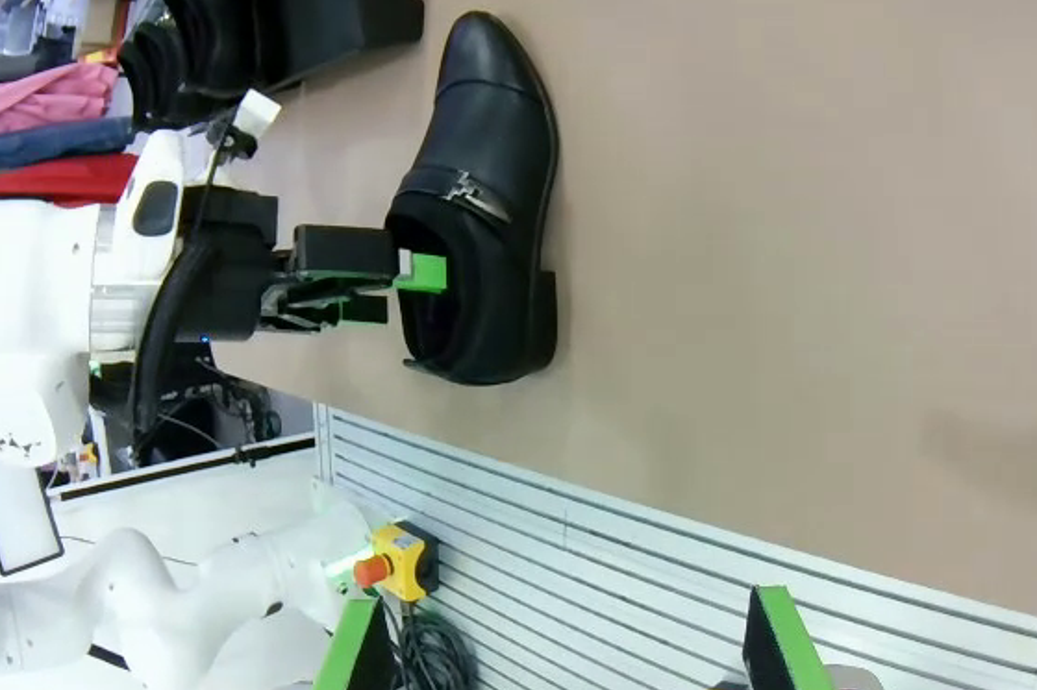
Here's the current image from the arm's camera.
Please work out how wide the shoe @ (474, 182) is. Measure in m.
About 0.101 m
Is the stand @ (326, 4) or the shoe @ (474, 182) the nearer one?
The shoe
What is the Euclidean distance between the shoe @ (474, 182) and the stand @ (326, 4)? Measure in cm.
About 26.0 cm
